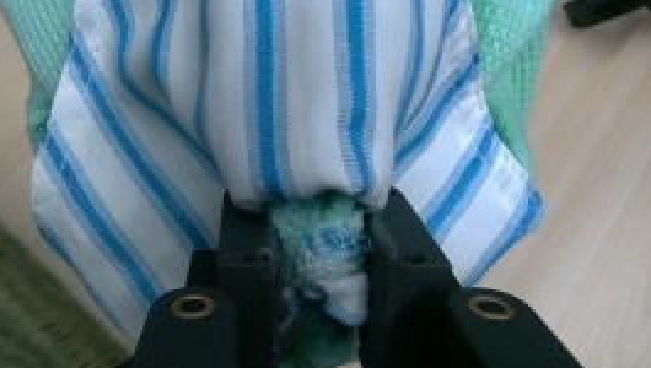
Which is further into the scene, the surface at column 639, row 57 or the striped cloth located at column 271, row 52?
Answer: surface at column 639, row 57
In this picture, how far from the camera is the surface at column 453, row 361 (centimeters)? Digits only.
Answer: 6.9
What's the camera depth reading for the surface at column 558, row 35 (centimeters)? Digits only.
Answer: 38.0
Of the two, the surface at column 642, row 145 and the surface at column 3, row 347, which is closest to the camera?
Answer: surface at column 3, row 347
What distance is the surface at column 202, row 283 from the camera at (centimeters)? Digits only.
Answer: 8.0
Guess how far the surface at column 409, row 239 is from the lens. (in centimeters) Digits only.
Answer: 8.4
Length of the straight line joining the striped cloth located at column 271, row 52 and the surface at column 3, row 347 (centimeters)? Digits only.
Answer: 25.4
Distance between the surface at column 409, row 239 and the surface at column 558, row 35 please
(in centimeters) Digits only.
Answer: 34.6
